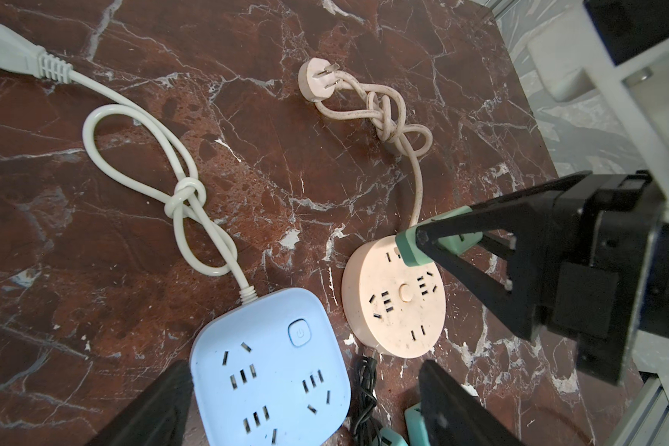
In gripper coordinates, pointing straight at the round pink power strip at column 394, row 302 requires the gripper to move down.
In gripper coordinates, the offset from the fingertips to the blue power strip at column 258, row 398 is 2.9 cm left, 7.6 cm down and 4.1 cm forward.
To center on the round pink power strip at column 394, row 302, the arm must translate right.
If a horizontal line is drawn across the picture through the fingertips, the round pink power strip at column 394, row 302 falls above it.
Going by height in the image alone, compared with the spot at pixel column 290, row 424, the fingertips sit higher.
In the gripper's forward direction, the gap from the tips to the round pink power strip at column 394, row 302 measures 11.4 cm.
